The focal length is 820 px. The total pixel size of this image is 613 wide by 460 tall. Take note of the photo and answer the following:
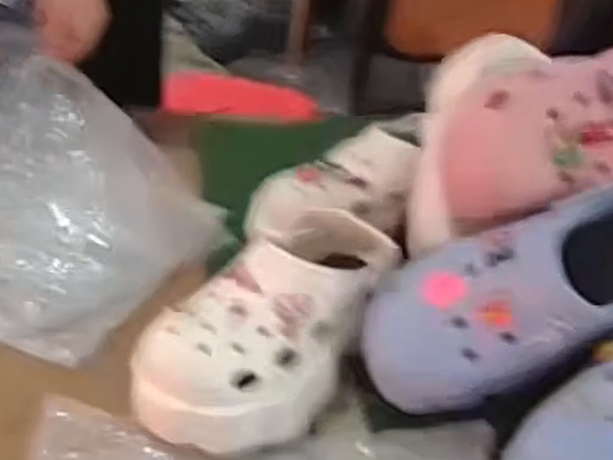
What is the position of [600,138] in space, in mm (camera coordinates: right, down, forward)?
(208, -64, 657)

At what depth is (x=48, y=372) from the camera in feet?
2.09

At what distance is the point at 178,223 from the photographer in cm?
87.2

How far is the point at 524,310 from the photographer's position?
590 millimetres

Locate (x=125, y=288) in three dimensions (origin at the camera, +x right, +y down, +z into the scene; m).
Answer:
(-0.185, 0.059, 0.809)

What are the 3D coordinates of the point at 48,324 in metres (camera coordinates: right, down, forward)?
(-0.226, 0.083, 0.688)

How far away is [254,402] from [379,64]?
141.0 centimetres

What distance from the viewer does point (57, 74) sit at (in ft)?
2.79

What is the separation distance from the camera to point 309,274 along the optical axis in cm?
64.9

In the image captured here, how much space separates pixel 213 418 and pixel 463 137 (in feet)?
0.95

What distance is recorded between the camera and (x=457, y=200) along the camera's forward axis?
671 mm

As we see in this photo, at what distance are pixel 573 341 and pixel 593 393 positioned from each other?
1.41 inches

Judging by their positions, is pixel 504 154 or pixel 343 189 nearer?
pixel 504 154

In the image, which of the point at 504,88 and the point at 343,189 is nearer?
the point at 504,88

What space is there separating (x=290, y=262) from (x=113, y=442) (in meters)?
0.20

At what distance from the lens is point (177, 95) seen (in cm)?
153.9

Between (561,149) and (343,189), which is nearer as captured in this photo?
(561,149)

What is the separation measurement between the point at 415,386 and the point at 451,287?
7.7 centimetres

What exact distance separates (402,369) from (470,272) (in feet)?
0.28

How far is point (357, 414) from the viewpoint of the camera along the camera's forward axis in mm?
662

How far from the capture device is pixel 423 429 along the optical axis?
2.094 feet
